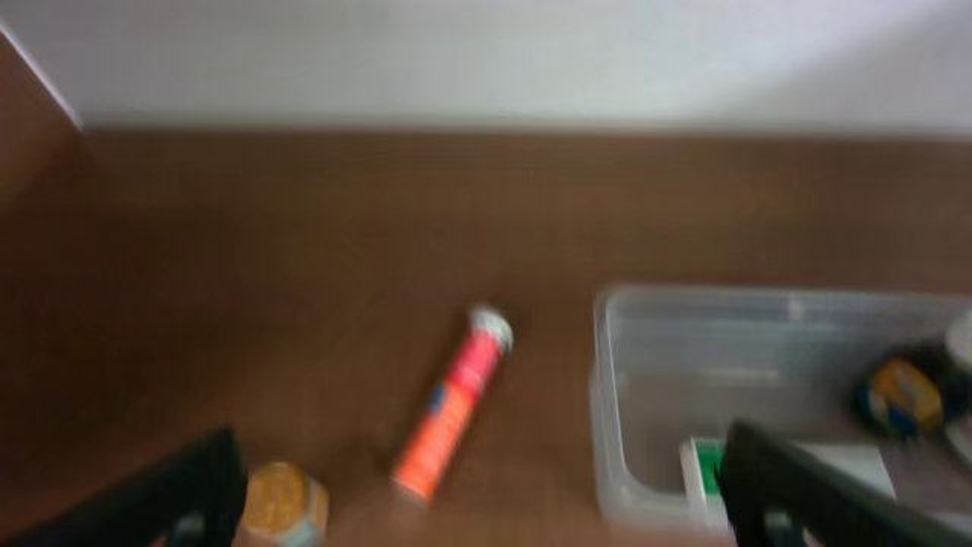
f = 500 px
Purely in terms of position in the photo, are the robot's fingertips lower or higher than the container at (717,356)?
lower
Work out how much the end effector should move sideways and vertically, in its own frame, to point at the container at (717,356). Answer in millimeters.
right: 171mm and down: 143mm
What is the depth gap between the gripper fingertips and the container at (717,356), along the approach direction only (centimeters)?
23.2cm
